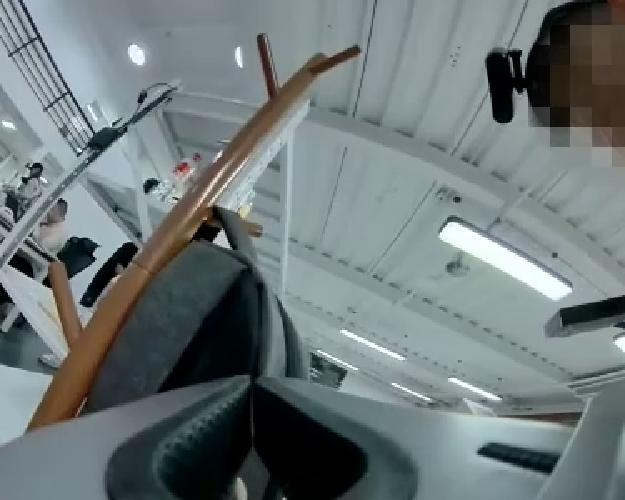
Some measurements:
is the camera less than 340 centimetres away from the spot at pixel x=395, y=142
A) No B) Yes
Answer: B)
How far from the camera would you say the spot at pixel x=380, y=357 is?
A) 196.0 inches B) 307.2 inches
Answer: A)
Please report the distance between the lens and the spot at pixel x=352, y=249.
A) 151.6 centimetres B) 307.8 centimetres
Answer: B)
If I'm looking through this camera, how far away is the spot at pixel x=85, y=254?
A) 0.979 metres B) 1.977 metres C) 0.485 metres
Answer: B)
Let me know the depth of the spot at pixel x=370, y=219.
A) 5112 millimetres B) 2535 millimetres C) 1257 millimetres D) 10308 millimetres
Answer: B)
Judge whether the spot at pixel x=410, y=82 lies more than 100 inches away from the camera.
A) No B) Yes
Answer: A)
